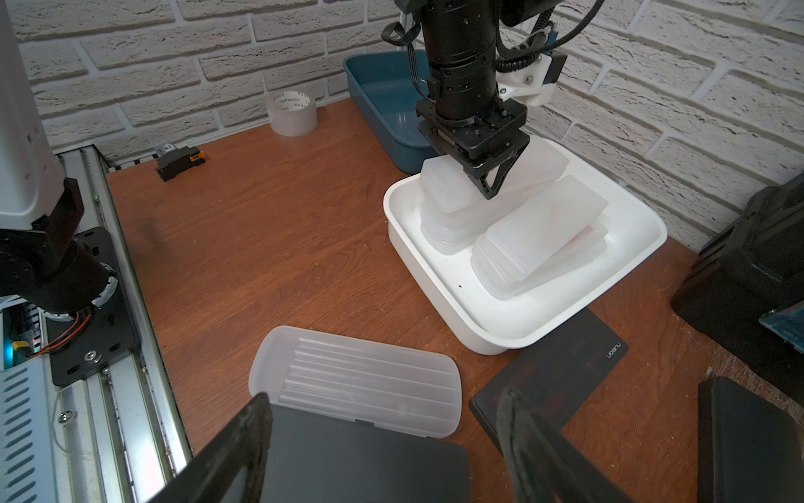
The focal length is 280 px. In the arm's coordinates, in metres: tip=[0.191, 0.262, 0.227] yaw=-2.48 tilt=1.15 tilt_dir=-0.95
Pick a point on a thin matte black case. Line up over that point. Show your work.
Thin matte black case: pixel (365, 461)
Spot straight below the gripper: (367, 459)
Error right in the picture ≈ -0.002 m
Error up in the picture ≈ -0.001 m
Picture right, in the arm's axes = (cos(yaw), sin(yaw)) = (cos(-2.48), sin(-2.48)) = (-0.789, -0.614)
Picture up, in the arm's axes = (-sin(yaw), cos(yaw)) = (0.614, -0.789)
Move = error right · picture right + error up · picture up = -0.002 · (-0.789, -0.614) + (-0.001) · (0.614, -0.789) = (0.001, 0.002) m
Target = tip + move = (0.191, 0.262) + (0.001, 0.002) = (0.192, 0.264) m
Distance to move = √(0.001² + 0.002²) = 0.002 m
Already lined up (within 0.02 m)? 0.002 < 0.02, so yes
